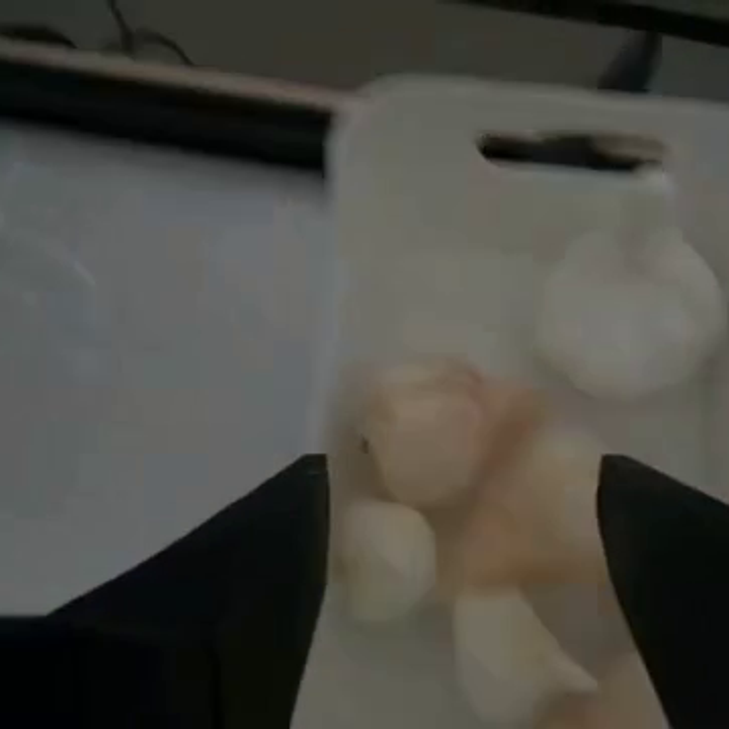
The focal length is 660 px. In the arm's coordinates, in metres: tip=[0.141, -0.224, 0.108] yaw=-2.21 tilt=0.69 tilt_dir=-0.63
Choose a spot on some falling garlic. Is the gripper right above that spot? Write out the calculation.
Falling garlic: pixel (434, 438)
Where the gripper would land: (450, 525)
Error right in the picture: about -0.004 m
Error up in the picture: about 0.022 m
Picture right, in the arm's axes = (cos(yaw), sin(yaw)) = (cos(-2.21), sin(-2.21)) = (-0.597, -0.803)
Picture up, in the arm's axes = (-sin(yaw), cos(yaw)) = (0.803, -0.597)
Move = error right * picture right + error up * picture up = -0.004 * (-0.597, -0.803) + 0.022 * (0.803, -0.597) = (0.020, -0.010) m
Target = tip + move = (0.141, -0.224) + (0.020, -0.010) = (0.161, -0.234) m
Distance to move = sqrt(0.020^2 + (-0.010)^2) = 0.022 m
Lined up (within 0.02 m)? 0.022 >= 0.02, so no
